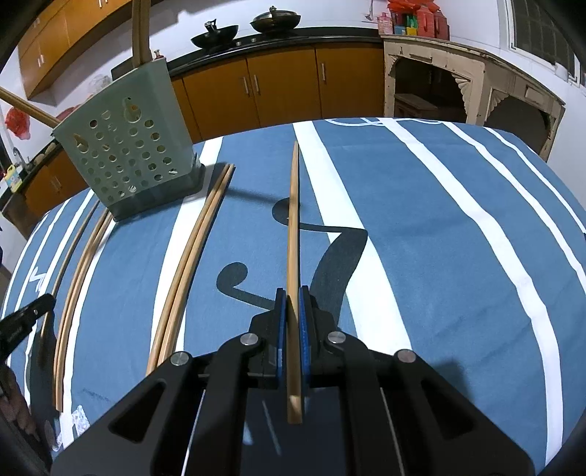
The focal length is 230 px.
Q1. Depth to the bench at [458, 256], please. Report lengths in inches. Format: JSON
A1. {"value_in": 5}

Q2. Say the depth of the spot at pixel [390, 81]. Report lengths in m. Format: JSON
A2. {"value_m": 0.98}

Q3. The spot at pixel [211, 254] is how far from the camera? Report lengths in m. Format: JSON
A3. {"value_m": 0.16}

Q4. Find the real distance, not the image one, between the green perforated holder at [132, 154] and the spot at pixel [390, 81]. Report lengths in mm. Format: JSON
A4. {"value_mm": 1361}

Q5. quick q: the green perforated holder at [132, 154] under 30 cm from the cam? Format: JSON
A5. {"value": true}

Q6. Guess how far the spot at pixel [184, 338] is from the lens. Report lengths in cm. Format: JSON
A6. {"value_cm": 12}

